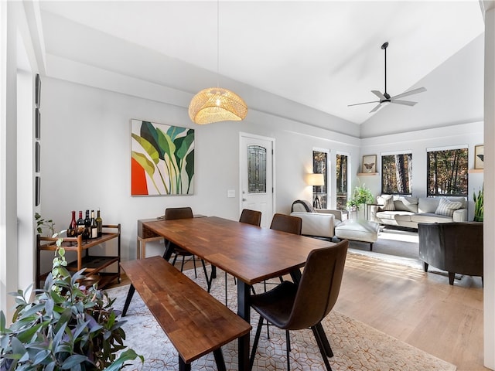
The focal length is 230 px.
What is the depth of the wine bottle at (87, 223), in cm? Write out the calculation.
Opposite edges: (87, 209), (87, 239)
Physical span ≈ 31.8 cm
Span in pixels = 239 - 209 = 30 px
Depth = focal length · physical span / span in pixels = 230 · 31.8 / 30 = 243.8 cm
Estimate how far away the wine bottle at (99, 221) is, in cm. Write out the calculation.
Opposite edges: (97, 210), (101, 236)
Physical span ≈ 30.6 cm
Span in pixels = √((101 - 97)² + (236 - 210)²) = 26 px
Depth = focal length · physical span / span in pixels = 230 · 30.6 / 26 = 270.7 cm
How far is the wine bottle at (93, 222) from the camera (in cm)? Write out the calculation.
Opposite edges: (93, 210), (93, 238)
Physical span ≈ 31.0 cm
Span in pixels = 238 - 210 = 28 px
Depth = focal length · physical span / span in pixels = 230 · 31.0 / 28 = 254.6 cm
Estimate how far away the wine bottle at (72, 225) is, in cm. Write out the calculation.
Opposite edges: (72, 210), (71, 237)
Physical span ≈ 27.6 cm
Span in pixels = √((72 - 71)² + (237 - 210)²) = 27 px
Depth = focal length · physical span / span in pixels = 230 · 27.6 / 27 = 235.1 cm
